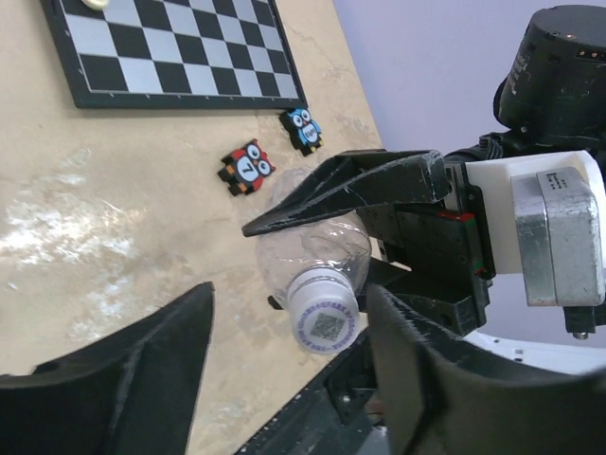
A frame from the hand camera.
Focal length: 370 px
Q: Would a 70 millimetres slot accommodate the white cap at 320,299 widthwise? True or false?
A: true
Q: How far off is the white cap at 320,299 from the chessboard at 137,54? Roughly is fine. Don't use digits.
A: three hundred forty-seven millimetres
